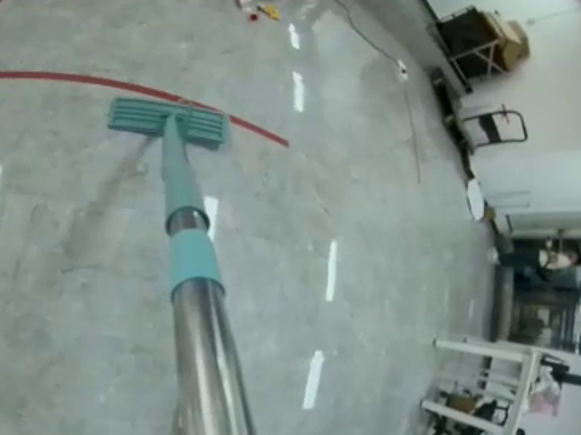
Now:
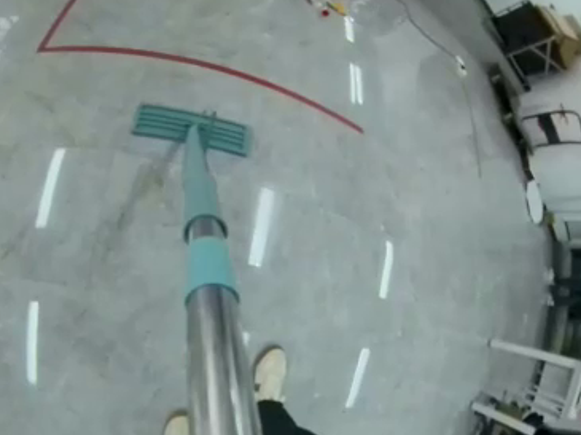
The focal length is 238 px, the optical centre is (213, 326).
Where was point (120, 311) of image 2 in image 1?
[28, 366]
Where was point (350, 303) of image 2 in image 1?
[279, 330]
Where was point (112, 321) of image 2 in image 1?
[21, 376]
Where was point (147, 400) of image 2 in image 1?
out of view
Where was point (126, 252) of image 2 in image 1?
[26, 304]
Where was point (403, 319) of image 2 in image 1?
[339, 337]
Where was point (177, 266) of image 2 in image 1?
[81, 314]
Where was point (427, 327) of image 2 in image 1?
[366, 340]
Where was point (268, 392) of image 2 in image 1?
hidden
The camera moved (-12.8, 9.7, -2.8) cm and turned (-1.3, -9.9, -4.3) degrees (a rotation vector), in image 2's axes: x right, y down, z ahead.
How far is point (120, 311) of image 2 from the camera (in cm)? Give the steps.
Same point in image 1: (28, 366)
Lens distortion: too large to triangulate
Depth ≈ 61.3 cm
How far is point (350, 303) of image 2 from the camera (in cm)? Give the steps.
Same point in image 1: (279, 330)
Lens distortion: too large to triangulate
Depth ≈ 76.3 cm
